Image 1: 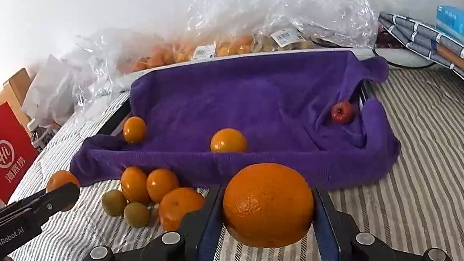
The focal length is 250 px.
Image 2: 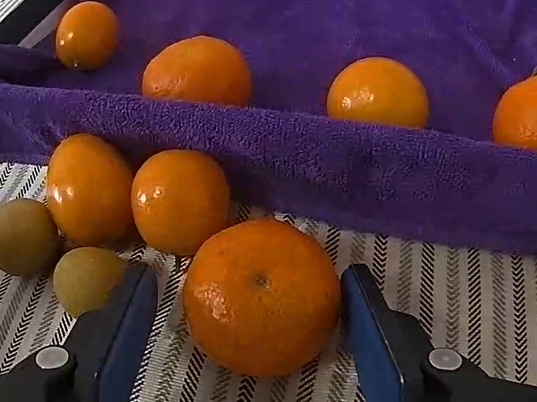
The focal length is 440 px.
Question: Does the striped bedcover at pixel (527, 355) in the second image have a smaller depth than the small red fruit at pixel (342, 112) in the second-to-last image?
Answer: Yes.

